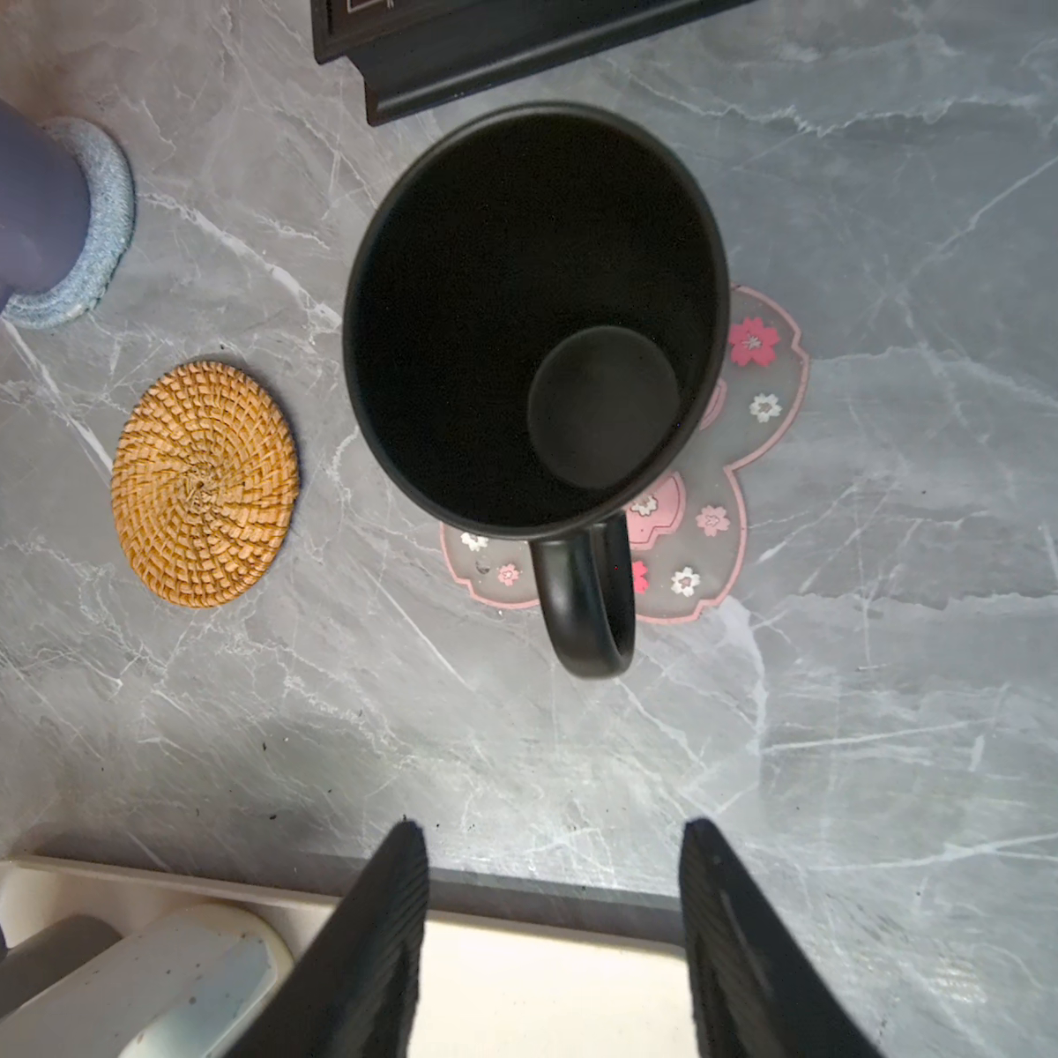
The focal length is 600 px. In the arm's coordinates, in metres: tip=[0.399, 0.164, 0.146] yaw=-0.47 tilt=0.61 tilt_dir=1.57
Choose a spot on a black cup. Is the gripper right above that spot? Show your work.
Black cup: at (532, 321)
Where the gripper would land: (653, 681)
Gap right in the picture: about -0.035 m
Gap up in the picture: about 0.119 m
Picture right, in the arm's axes = (cos(yaw), sin(yaw)) = (cos(-0.47), sin(-0.47)) = (0.892, -0.453)
Picture up, in the arm's axes = (-sin(yaw), cos(yaw)) = (0.453, 0.892)
Move = gap right * picture right + gap up * picture up = -0.035 * (0.892, -0.453) + 0.119 * (0.453, 0.892) = (0.023, 0.122) m
Goal = tip + move = (0.399, 0.164) + (0.023, 0.122) = (0.422, 0.286) m
Length of the move = sqrt(0.023^2 + 0.122^2) = 0.124 m
Lined up (within 0.02 m)? 0.124 >= 0.02, so no
